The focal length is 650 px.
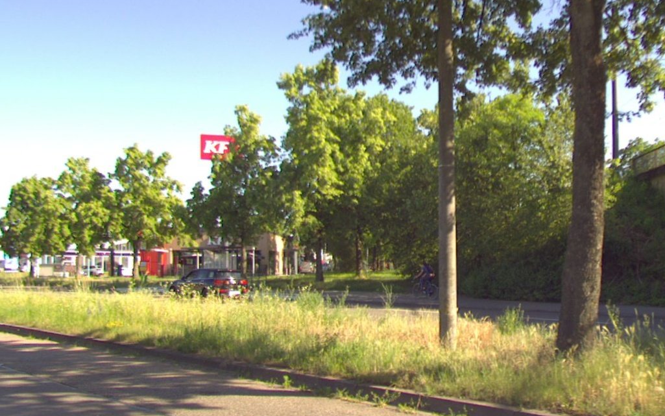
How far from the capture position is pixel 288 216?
127 ft

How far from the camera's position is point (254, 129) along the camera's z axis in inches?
1750

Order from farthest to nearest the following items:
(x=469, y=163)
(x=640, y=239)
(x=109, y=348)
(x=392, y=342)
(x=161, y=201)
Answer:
(x=161, y=201) → (x=469, y=163) → (x=640, y=239) → (x=109, y=348) → (x=392, y=342)

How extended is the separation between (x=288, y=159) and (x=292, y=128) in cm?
593

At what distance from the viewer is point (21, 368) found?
969 cm

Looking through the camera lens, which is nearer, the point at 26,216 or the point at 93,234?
the point at 93,234

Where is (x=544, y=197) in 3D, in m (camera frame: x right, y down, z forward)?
(8.50, -0.43, 25.32)

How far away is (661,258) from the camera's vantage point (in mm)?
23532

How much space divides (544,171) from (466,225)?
6072 millimetres

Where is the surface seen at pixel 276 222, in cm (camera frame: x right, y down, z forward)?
(-308, 81, 3687)

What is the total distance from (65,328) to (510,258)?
61.7 feet

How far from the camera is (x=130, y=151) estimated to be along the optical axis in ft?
190

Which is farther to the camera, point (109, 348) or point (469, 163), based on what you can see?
point (469, 163)

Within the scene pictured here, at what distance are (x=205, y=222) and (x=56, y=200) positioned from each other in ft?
86.4

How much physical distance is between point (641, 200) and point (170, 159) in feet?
133

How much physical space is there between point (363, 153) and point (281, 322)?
97.0 ft

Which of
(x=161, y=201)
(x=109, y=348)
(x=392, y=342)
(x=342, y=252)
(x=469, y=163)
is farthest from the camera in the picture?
(x=342, y=252)

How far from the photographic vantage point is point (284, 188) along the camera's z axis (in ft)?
125

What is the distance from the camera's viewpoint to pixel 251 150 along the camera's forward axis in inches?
1750

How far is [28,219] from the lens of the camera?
74.0m

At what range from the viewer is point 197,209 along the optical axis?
148 feet

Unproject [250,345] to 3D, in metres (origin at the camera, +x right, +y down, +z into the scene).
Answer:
(-1.17, 1.93, 9.41)

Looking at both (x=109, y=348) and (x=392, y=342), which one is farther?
(x=109, y=348)
